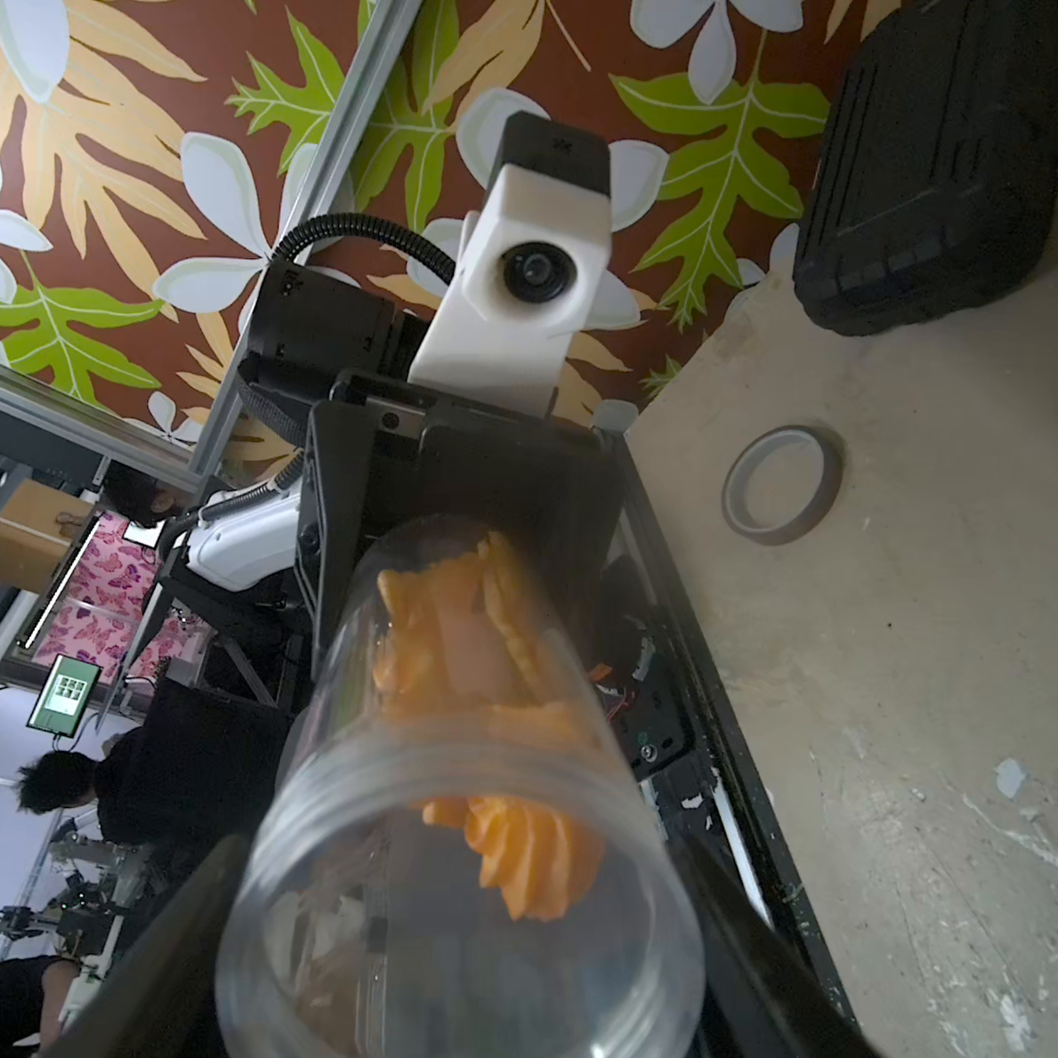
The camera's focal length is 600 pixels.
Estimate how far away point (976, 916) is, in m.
0.294
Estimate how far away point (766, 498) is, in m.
0.488
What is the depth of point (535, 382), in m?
0.200
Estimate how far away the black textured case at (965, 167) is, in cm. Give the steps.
Physical span ≈ 16.2 cm
Edges: (824, 139), (1056, 185)
Span in the image = sqrt((1056 - 824)^2 + (185 - 139)^2) = 237 px
Depth = focal length * physical span / span in the image = 600 * 16.2 / 237 = 41.0 cm
